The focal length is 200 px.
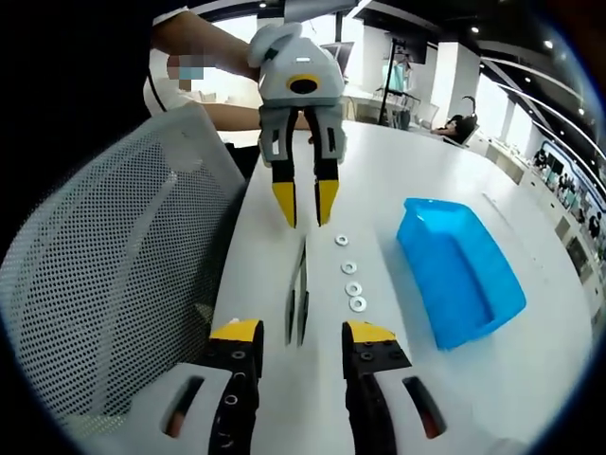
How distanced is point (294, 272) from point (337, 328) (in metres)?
0.068

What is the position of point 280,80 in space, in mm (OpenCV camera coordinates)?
(-20, -121, 125)

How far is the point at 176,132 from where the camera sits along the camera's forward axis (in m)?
0.191

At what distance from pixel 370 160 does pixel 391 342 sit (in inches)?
15.70

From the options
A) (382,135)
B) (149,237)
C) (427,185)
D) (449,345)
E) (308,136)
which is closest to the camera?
(449,345)

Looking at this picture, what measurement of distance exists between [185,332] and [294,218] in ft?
0.537

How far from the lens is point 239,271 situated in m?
0.188

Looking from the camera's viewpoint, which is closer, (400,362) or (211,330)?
(400,362)

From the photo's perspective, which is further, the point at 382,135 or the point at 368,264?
the point at 382,135

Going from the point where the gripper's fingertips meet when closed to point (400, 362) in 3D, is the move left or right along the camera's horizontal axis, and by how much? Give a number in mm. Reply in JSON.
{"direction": "right", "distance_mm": 35}

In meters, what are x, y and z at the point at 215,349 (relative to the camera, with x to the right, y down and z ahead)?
(-0.040, 0.052, 0.072)

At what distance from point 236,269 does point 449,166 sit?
61.8 centimetres

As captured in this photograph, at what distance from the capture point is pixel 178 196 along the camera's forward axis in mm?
190

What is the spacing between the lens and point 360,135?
551 millimetres

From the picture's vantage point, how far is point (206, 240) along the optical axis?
22.0cm

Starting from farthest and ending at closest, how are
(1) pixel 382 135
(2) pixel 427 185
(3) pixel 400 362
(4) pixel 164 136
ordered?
1. (1) pixel 382 135
2. (2) pixel 427 185
3. (4) pixel 164 136
4. (3) pixel 400 362

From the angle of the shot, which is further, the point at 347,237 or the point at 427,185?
the point at 427,185

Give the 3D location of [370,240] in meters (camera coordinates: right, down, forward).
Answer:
(0.077, 0.010, 0.230)

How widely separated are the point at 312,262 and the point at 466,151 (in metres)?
1.039

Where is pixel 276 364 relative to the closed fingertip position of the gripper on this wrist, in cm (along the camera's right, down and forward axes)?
(-2.7, 4.0, 0.3)

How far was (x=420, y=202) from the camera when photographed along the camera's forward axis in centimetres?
20.5

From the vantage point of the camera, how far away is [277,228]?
235 mm

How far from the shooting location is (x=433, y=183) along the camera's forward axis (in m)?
0.361

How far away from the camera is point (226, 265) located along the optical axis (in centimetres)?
19.2

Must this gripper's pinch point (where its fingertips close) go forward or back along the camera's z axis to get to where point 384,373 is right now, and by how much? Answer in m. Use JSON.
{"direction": "back", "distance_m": 0.067}

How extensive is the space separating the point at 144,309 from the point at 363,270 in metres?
0.216

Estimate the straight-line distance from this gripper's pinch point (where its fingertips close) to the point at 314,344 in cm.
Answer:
3.3
